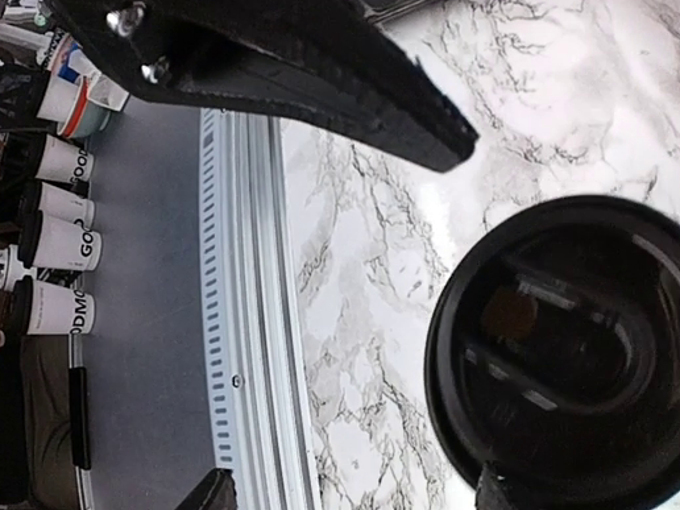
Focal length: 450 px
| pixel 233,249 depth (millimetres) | 398 |
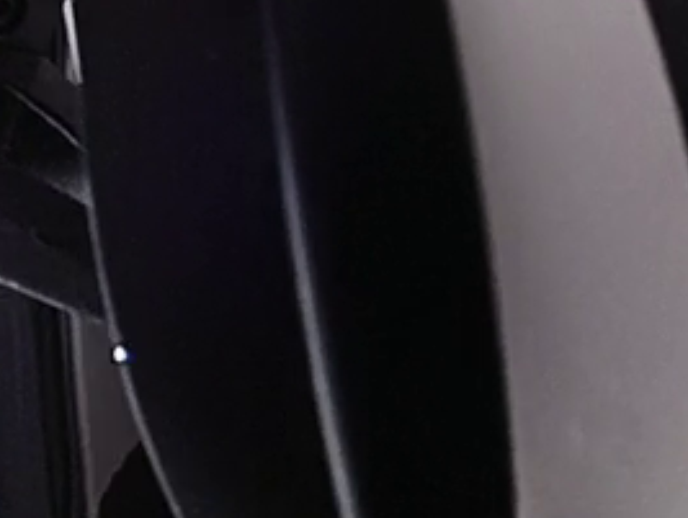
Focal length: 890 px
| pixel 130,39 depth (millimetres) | 53 |
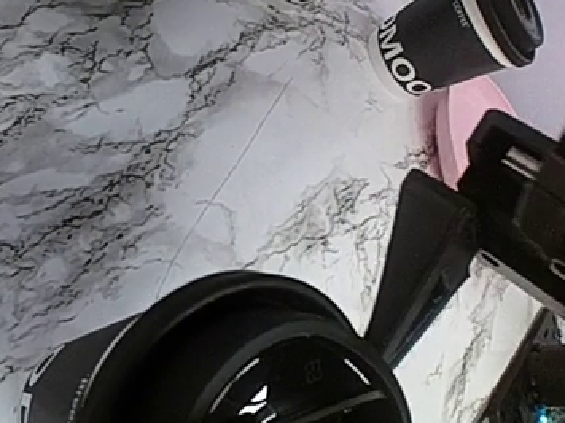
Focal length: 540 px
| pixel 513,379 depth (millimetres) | 448 |
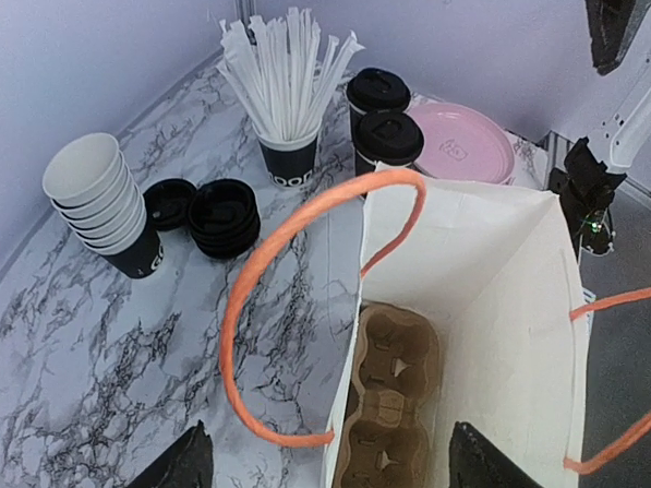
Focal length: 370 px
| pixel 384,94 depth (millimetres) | 458 |
